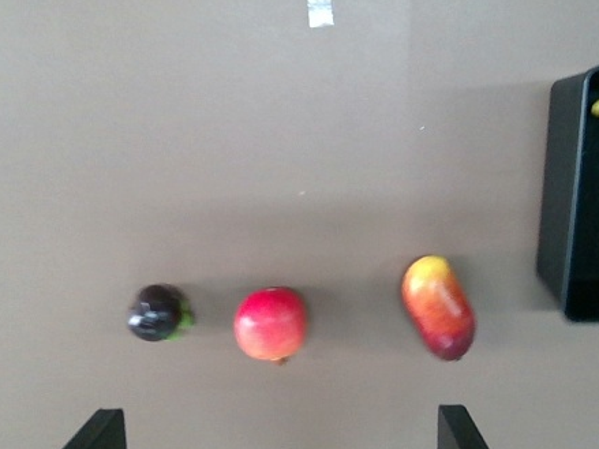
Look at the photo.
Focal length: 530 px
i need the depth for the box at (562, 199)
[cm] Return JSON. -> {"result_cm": 51}
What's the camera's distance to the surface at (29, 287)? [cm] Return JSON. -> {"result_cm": 64}
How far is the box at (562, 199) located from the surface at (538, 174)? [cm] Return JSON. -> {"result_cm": 7}
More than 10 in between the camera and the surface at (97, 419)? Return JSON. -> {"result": false}
